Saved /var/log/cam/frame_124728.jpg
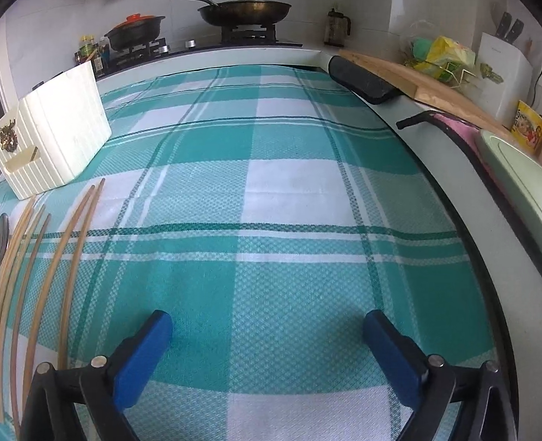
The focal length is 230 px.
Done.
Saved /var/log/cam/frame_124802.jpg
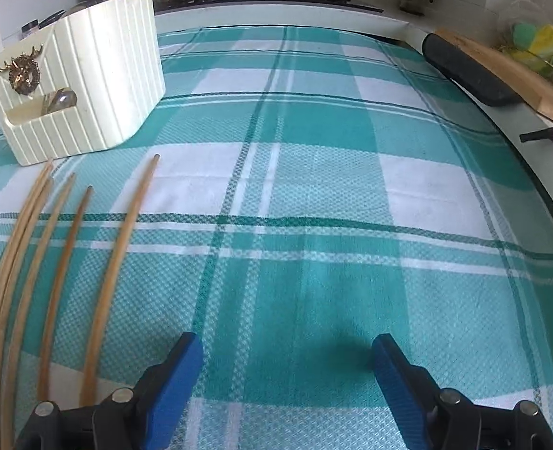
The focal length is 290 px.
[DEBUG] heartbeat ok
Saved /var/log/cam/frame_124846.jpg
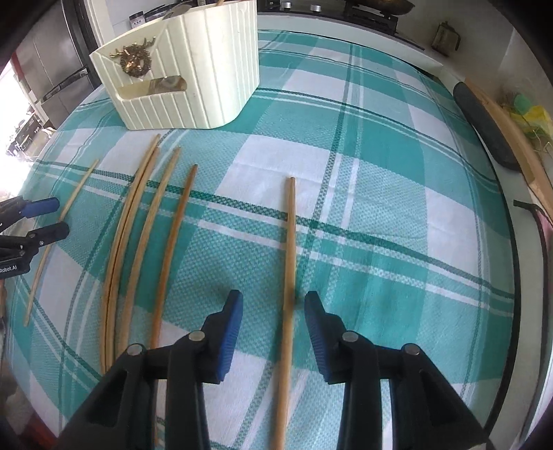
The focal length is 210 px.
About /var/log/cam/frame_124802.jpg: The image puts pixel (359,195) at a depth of 17.7cm.
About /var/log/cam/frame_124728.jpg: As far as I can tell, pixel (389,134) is 25.1cm from the camera.
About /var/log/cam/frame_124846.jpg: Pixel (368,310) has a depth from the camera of 12.4cm.
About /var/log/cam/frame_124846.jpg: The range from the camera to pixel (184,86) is 13.8cm.
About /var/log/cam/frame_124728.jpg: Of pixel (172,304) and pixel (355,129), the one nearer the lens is pixel (172,304).
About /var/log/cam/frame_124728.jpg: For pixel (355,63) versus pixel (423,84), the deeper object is pixel (355,63).
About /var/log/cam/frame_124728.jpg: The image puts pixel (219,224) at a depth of 14.7cm.
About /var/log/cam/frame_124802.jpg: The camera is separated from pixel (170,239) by 15.4cm.
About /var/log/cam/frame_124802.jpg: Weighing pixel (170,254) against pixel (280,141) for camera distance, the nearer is pixel (170,254).
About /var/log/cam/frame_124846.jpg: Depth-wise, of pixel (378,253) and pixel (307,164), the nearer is pixel (378,253).
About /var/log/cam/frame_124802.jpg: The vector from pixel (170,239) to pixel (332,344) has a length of 10.0cm.
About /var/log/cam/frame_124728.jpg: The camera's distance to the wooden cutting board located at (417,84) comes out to 18.6cm.
